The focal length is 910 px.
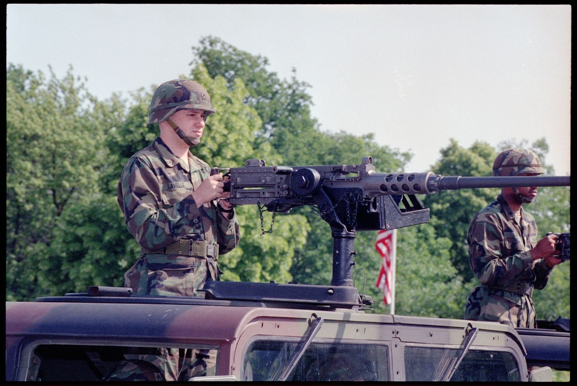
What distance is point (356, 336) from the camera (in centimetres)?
400

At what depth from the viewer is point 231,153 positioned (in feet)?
73.3

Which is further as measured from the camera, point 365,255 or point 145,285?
point 365,255

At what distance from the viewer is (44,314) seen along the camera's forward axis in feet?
12.6

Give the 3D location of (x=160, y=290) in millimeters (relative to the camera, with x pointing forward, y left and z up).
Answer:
(4742, 671, -509)

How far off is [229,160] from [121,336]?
18.6m

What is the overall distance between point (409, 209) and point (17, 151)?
3240 cm

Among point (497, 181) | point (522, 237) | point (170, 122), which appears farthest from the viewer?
point (522, 237)

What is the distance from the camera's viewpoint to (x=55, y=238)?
28141 mm

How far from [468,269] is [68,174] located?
16.2m

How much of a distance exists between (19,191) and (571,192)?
103ft

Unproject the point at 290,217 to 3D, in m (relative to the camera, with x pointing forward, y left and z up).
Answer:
(25.28, -0.06, -0.69)

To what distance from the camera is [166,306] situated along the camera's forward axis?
3814 millimetres

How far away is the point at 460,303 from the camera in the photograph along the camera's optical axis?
104ft

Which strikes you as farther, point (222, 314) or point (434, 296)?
point (434, 296)

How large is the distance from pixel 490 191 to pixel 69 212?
17759 millimetres

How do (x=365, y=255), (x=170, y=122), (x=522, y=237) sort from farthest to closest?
(x=365, y=255) > (x=522, y=237) > (x=170, y=122)

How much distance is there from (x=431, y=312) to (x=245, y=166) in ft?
88.9

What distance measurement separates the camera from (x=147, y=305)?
12.7ft

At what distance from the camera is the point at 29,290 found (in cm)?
3145

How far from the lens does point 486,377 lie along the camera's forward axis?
4.56 meters

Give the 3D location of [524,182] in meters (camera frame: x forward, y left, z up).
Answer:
(4.27, -1.11, 0.05)

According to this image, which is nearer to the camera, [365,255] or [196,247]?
[196,247]
